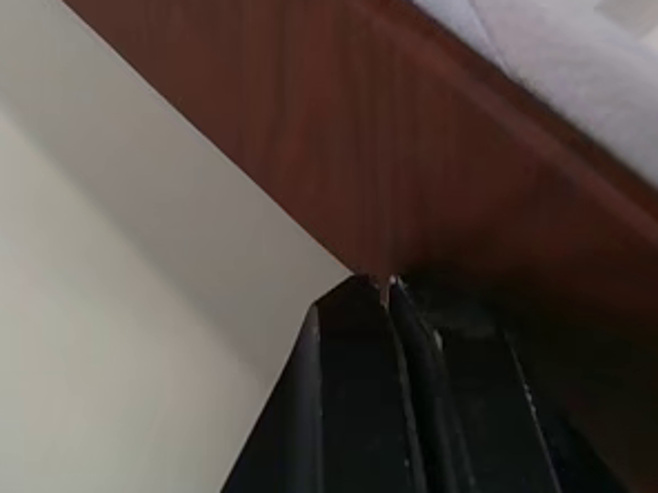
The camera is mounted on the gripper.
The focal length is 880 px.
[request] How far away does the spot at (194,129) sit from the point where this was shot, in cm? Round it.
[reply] That's 14 cm.
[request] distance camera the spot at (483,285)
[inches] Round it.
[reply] That's 3 in.
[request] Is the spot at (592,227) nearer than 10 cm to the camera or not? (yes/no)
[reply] yes
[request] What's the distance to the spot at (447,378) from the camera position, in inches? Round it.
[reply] Somewhere near 3 in.
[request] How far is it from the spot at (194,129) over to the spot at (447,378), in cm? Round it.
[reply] About 8 cm.
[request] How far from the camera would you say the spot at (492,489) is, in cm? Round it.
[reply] Depth: 6 cm.
